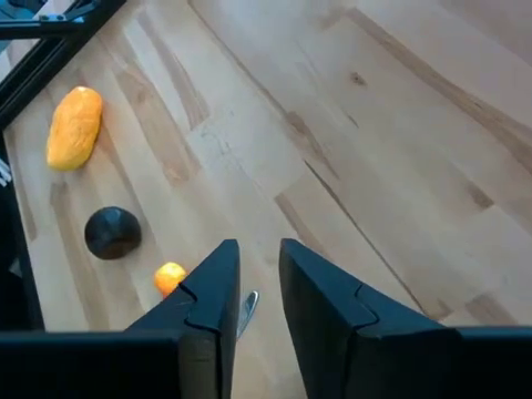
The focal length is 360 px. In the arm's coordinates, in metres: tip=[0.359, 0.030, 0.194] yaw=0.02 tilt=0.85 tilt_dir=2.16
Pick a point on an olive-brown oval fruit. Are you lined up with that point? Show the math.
Olive-brown oval fruit: pixel (112, 234)
Where the gripper would land if lowered straight down: (383, 296)
Error right in the image ≈ -0.242 m
Error up in the image ≈ 0.064 m
Image right, in the arm's axes = (cos(yaw), sin(yaw)) = (cos(0.02), sin(0.02)) = (1.000, 0.020)
Image up, in the arm's axes = (-sin(yaw), cos(yaw)) = (-0.020, 1.000)
Move = error right × image right + error up × image up = -0.242 × (1.000, 0.020) + 0.064 × (-0.020, 1.000) = (-0.243, 0.059) m
Goal = tip + move = (0.359, 0.030) + (-0.243, 0.059) = (0.116, 0.089) m
Length of the move = √((-0.243)² + 0.059²) = 0.250 m
Lined up (within 0.02 m)? 0.250 ≥ 0.02, so no
